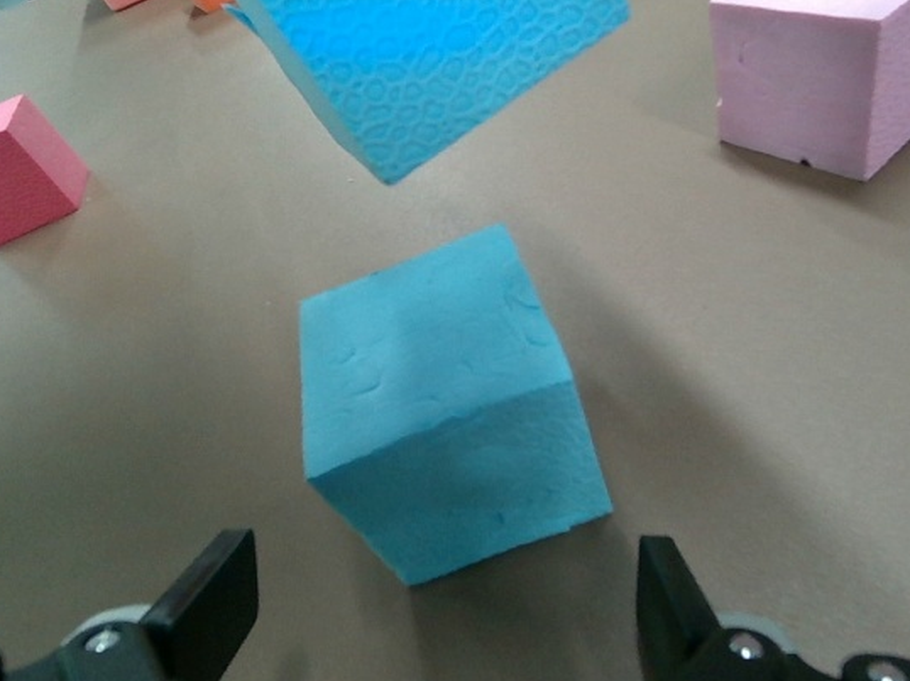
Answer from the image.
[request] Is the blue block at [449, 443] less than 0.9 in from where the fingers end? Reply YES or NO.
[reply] NO
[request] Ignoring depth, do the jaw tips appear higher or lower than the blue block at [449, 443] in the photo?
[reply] lower
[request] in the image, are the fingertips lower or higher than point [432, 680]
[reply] higher
